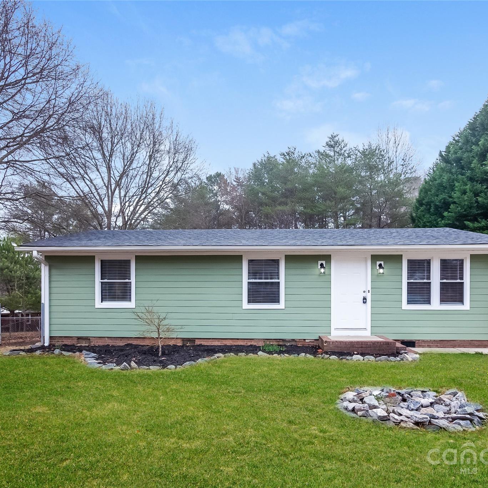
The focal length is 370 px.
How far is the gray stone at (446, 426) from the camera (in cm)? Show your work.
Opposite edges: (430, 418), (461, 431)
True span: about 33.3 cm
Apparent span = sqrt((461 - 430)^2 + (431 - 418)^2) = 34 px
Distance from the camera = focal length * true span / apparent span = 370 * 33.3 / 34 = 362.4 cm
